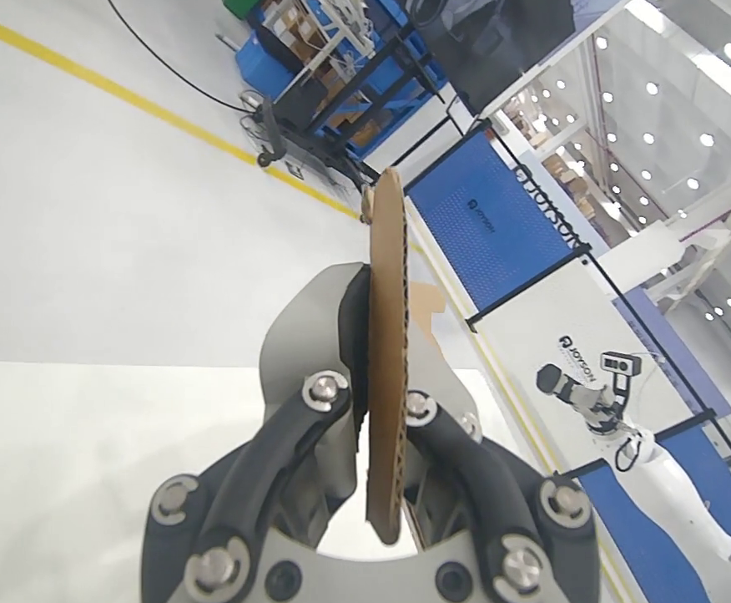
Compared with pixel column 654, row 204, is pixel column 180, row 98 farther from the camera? no
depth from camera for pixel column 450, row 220 approx. 3.83 meters
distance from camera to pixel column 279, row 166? approx. 2.33 meters
